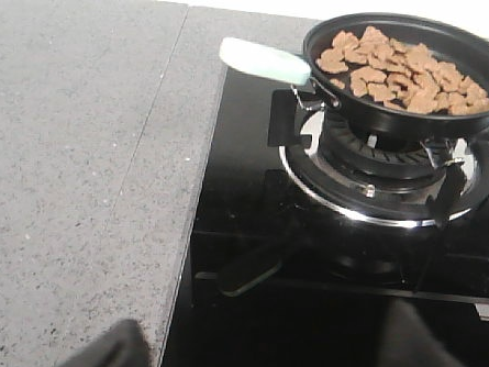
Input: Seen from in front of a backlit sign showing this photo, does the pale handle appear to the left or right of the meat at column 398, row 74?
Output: left
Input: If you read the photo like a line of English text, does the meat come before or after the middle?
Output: after
